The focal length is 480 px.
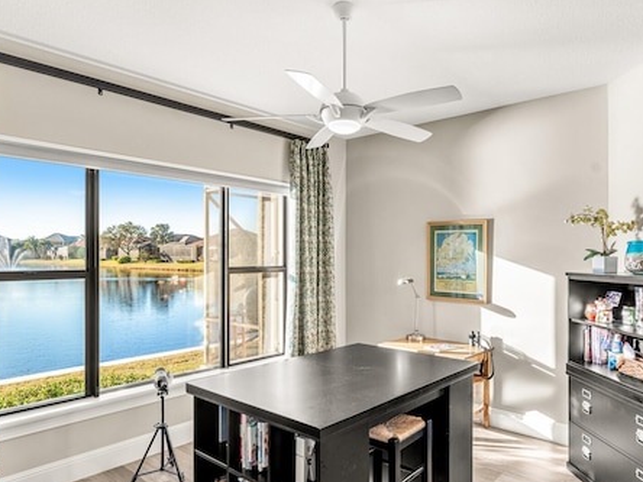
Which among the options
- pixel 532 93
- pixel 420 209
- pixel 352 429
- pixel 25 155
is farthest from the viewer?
pixel 420 209

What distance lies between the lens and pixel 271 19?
2.52 m

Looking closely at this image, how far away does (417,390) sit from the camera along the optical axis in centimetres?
202

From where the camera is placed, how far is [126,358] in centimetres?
370

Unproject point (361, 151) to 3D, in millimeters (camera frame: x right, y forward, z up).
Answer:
(414, 4857, 907)

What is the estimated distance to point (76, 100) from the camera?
123 inches

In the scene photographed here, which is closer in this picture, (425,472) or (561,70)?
(425,472)

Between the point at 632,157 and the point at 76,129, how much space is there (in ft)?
11.7

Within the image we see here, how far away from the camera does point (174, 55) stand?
9.85ft

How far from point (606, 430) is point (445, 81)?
244 centimetres

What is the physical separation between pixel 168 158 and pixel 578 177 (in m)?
2.99

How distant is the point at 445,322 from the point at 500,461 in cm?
128

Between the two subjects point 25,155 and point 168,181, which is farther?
point 168,181

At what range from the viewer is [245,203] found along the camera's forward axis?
4.38 metres

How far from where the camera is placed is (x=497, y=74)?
10.4ft

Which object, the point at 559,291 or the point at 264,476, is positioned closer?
the point at 264,476

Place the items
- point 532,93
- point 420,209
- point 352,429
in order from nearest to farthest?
point 352,429
point 532,93
point 420,209

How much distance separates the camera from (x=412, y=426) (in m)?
2.12

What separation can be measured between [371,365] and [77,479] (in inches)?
83.5

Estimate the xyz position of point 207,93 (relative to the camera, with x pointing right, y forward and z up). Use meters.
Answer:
(-0.84, 3.66, 1.10)

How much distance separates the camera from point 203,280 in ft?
13.6

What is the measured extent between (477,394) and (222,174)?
9.20 ft

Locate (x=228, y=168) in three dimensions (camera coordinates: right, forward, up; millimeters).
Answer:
(-747, 3939, 582)
